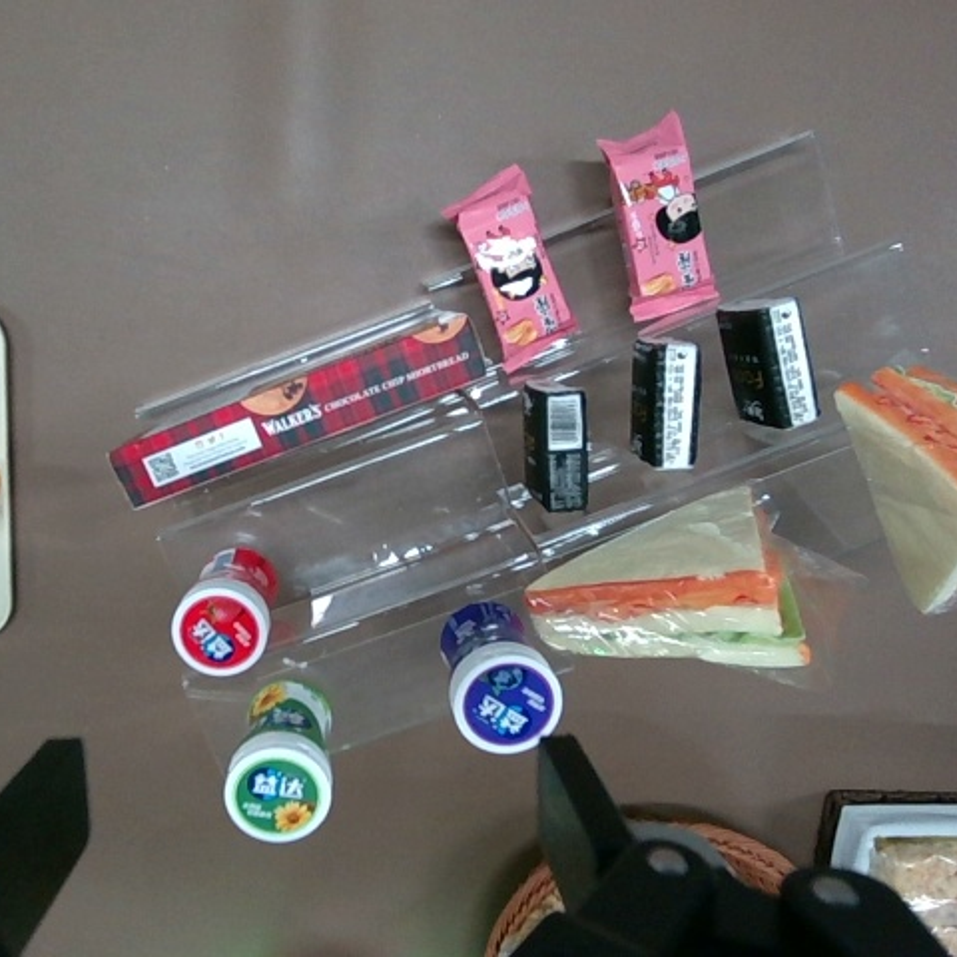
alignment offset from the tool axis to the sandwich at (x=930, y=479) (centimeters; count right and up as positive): (28.8, 2.5)
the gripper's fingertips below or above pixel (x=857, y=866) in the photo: above
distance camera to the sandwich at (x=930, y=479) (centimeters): 37.7
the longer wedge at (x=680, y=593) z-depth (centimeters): 37.9
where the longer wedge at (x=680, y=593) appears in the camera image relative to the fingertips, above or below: above
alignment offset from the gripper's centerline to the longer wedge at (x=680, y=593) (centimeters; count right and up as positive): (16.4, -3.2)
